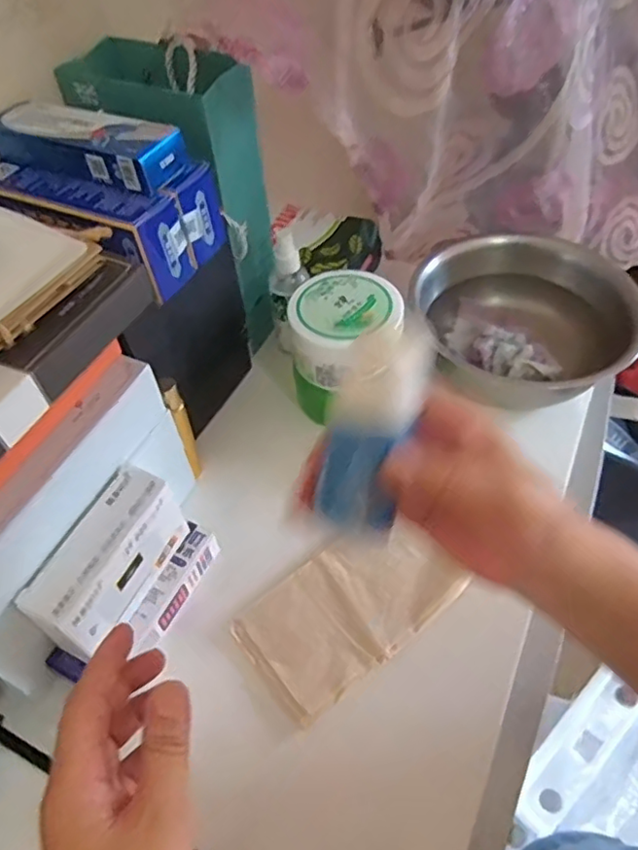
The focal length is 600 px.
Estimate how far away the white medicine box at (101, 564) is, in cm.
40.2
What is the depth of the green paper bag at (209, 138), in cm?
53.2
